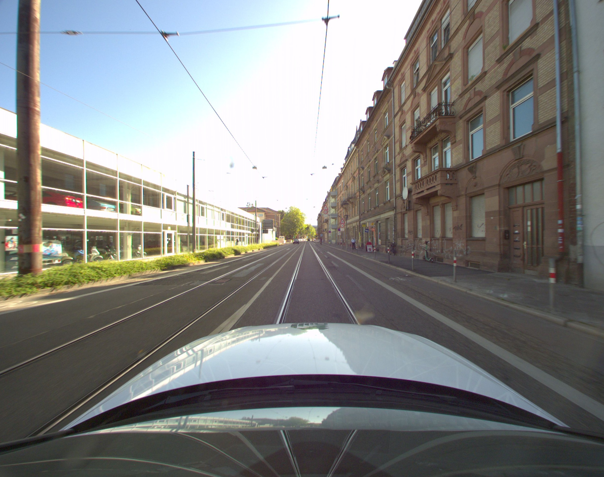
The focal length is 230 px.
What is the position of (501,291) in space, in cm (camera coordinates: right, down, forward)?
(529, 146, 611)

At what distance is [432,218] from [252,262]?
459 inches

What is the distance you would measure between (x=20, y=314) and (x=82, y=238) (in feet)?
32.9

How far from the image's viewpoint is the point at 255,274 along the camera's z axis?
32.6 feet

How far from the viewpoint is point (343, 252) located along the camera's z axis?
26.0 m

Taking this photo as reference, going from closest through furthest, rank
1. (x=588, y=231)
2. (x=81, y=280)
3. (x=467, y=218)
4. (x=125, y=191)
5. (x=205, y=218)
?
(x=588, y=231) < (x=81, y=280) < (x=467, y=218) < (x=125, y=191) < (x=205, y=218)

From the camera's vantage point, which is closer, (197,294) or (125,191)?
(197,294)

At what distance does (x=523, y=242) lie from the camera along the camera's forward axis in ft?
27.4

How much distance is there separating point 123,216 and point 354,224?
28850mm

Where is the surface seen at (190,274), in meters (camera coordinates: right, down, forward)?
(-5.20, 1.65, 10.15)

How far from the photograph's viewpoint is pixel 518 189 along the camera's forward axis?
28.3ft

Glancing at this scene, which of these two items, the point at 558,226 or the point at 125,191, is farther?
the point at 125,191

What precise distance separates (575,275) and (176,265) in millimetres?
16424

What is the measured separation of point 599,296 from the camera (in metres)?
5.37

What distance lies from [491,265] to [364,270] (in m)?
5.04

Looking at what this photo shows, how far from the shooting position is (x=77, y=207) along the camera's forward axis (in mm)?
13274

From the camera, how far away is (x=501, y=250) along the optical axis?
29.4ft

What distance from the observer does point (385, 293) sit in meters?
6.33

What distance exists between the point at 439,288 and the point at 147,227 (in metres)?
21.3

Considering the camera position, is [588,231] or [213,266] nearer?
[588,231]

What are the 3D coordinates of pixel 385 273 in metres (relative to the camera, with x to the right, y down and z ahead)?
(3.56, 1.63, 10.18)

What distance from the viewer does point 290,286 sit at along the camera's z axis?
723 centimetres

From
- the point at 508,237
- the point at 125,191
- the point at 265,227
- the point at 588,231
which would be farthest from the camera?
the point at 265,227
